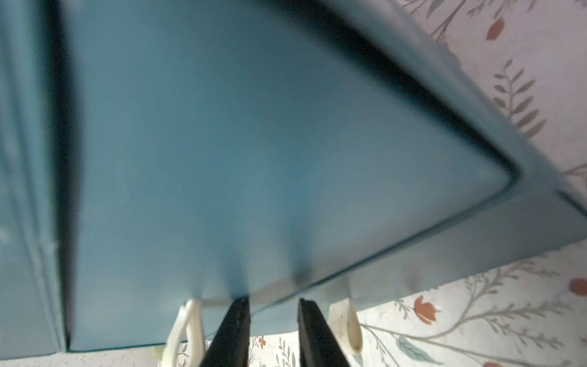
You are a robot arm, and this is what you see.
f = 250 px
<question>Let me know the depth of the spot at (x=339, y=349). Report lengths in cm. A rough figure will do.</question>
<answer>7</answer>
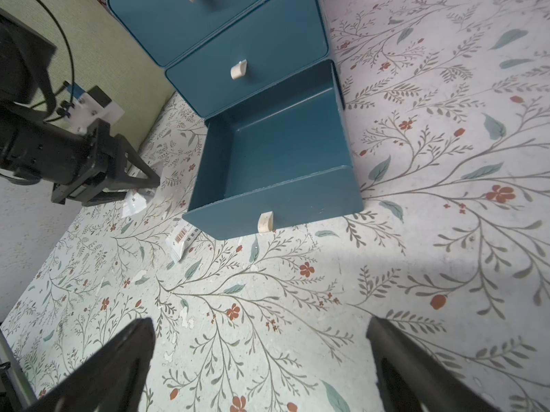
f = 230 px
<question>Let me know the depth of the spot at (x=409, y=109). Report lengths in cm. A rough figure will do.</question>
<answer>27</answer>
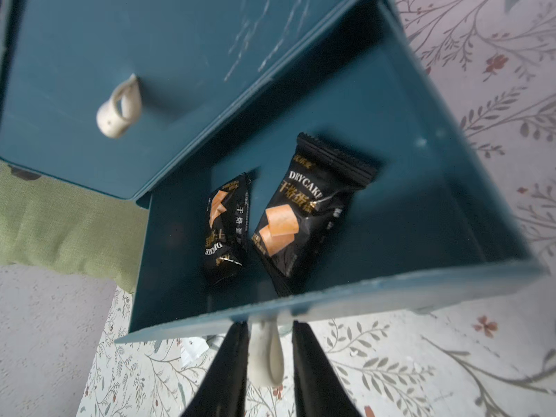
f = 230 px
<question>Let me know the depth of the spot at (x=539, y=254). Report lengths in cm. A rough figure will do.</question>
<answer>14</answer>
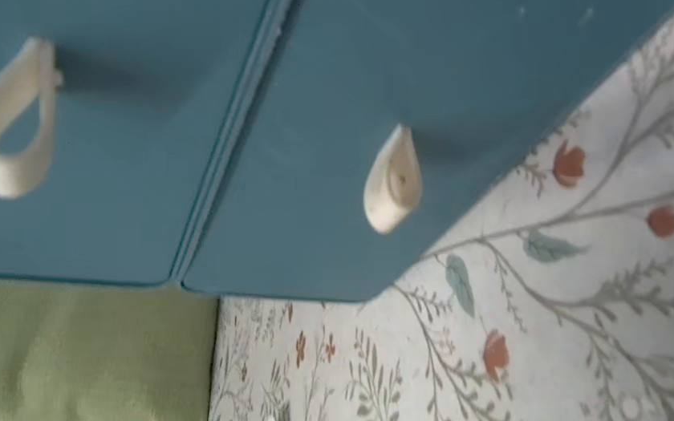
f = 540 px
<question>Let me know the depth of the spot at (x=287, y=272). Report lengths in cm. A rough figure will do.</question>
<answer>20</answer>
